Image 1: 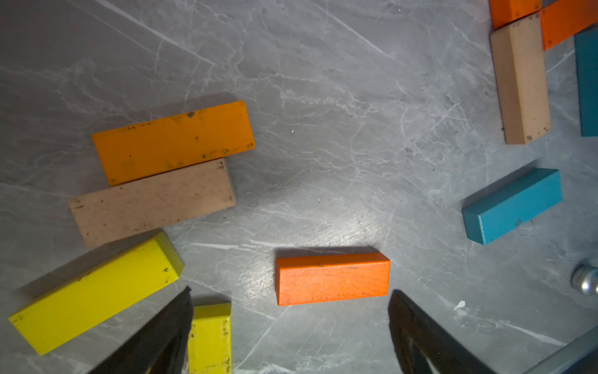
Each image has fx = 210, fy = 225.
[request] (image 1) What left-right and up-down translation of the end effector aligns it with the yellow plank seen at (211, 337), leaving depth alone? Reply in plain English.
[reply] The offset is 2.2 inches to the left and 2.5 inches down.
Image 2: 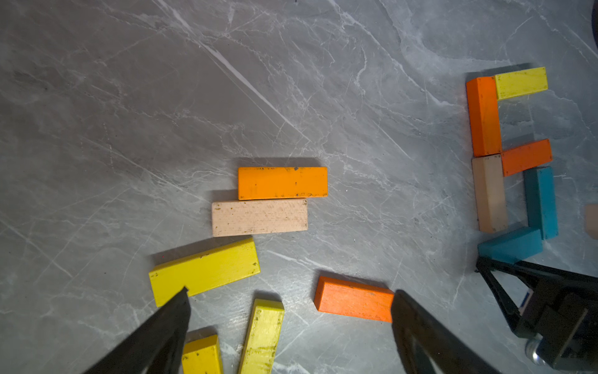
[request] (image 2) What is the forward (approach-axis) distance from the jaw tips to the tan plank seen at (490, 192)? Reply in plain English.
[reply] 6.4 inches or so.
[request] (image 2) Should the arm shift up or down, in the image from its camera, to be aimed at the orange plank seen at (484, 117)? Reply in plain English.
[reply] Go up to aim at the orange plank seen at (484, 117).
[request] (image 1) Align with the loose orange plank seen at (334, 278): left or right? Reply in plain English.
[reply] Should be right.
